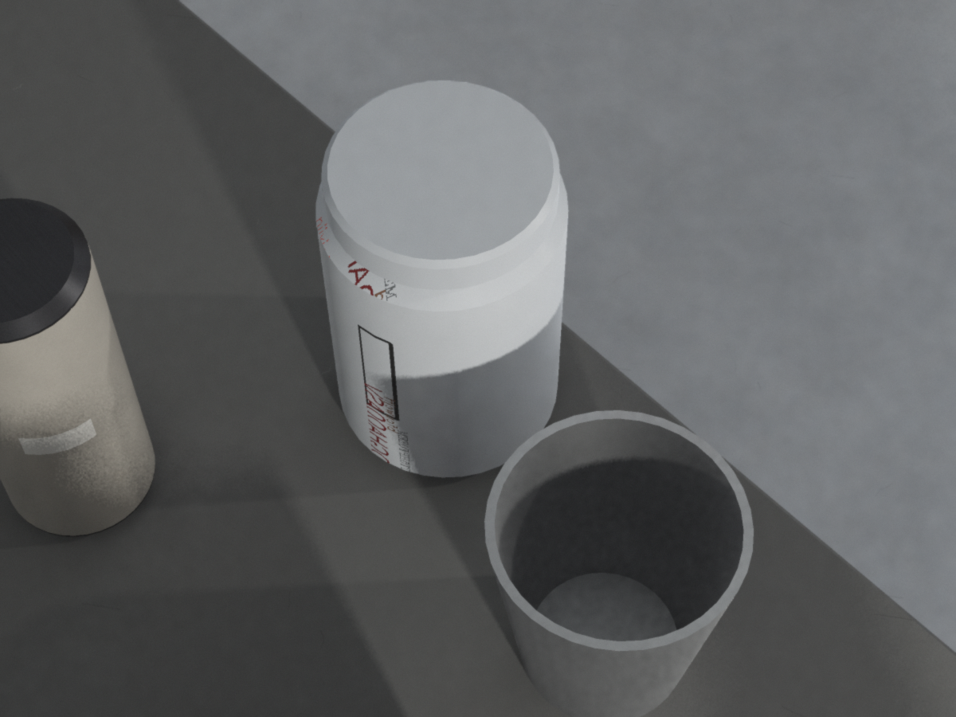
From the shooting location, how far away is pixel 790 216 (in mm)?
1505

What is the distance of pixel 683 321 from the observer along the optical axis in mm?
1450

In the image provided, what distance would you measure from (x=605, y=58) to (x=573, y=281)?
0.240 meters

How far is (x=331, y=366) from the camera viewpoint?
68.2cm

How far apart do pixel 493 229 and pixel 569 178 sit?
3.233 ft

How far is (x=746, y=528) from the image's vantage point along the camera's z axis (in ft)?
1.790

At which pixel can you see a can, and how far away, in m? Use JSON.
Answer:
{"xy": [64, 382], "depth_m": 0.562}

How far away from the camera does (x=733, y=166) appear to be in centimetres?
153.3

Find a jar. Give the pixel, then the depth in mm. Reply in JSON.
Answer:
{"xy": [444, 274], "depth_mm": 549}

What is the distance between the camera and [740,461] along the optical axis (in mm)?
1382

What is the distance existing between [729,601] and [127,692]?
0.212m

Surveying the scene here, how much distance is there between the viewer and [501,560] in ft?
1.810

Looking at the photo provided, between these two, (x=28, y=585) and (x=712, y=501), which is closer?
(x=712, y=501)

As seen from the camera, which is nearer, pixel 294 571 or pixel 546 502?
pixel 546 502

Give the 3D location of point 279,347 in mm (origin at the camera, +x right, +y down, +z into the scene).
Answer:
(-75, -4, 686)

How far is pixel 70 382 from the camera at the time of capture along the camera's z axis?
56.4 cm

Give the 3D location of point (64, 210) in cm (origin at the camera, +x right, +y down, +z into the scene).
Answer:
(-16.4, -5.8, 72.1)

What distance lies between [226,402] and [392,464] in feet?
0.221

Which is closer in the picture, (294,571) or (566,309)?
(294,571)
